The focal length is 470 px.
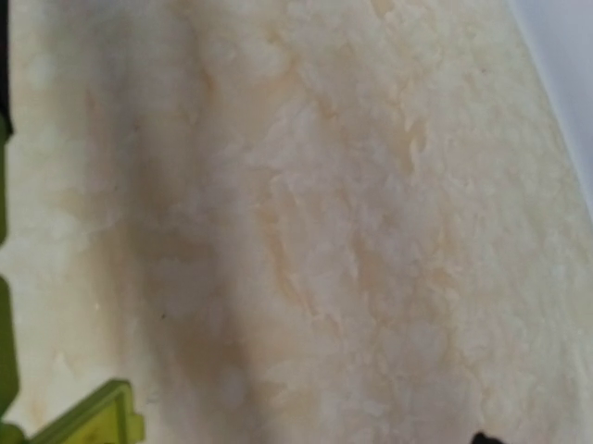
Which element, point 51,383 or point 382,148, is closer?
point 51,383

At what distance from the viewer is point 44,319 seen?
0.179m

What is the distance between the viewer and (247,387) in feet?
0.695

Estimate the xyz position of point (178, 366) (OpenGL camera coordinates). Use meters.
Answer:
(-0.050, -0.064, -0.200)

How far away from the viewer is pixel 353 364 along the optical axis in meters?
0.241

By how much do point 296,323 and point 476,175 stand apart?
183mm

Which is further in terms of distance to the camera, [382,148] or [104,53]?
[382,148]

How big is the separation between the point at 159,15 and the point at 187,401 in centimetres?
19.9

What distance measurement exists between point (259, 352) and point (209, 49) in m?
0.163

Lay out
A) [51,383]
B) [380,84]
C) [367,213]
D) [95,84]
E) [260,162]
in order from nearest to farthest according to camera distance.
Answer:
[51,383] < [95,84] < [260,162] < [367,213] < [380,84]

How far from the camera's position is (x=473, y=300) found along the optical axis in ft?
0.966

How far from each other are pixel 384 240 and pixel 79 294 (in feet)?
0.548

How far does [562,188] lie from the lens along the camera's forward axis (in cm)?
38.5

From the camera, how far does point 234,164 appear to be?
239 millimetres

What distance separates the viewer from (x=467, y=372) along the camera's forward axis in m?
0.277

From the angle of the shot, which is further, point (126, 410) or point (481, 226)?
point (481, 226)

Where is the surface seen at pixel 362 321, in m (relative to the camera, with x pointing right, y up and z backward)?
(0.038, -0.054, -0.250)

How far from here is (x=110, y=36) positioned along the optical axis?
0.737ft

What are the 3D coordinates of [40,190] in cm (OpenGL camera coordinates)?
(-10.9, 1.4, -19.1)

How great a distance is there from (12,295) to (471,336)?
0.844 feet

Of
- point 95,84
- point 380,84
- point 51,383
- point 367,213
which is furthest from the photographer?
point 380,84

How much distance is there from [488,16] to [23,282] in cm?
43.2

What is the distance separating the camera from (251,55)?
0.861ft
